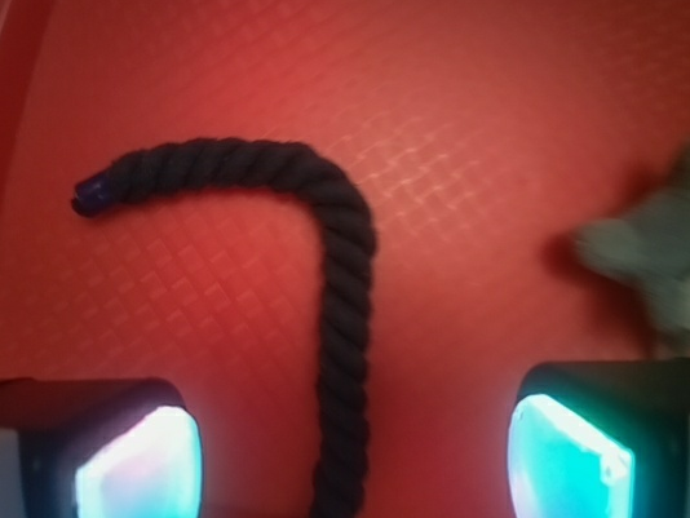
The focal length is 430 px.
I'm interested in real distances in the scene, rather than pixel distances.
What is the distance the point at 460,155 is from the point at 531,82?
0.040 metres

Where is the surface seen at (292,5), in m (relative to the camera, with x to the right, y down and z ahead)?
(-0.019, -0.093, 0.151)

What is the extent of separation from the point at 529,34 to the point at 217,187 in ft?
0.423

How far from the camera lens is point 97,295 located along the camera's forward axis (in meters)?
0.147

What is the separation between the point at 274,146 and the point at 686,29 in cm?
17.3

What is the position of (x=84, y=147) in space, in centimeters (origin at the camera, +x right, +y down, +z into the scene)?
(-9.4, -4.0, 14.8)

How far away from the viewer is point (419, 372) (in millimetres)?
150

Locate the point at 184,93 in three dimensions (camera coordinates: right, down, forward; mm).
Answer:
(-58, -60, 149)

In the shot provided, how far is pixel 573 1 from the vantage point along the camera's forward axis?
15.5 cm

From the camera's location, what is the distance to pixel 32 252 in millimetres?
147

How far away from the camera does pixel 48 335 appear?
0.146 m

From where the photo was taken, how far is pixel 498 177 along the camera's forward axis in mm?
153

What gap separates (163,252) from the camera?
0.148m

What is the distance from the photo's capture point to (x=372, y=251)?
14.1 centimetres

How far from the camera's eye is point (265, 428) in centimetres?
14.8

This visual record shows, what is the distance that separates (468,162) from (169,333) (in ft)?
0.401

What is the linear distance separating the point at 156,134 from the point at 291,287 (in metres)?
0.073

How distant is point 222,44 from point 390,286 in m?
0.107
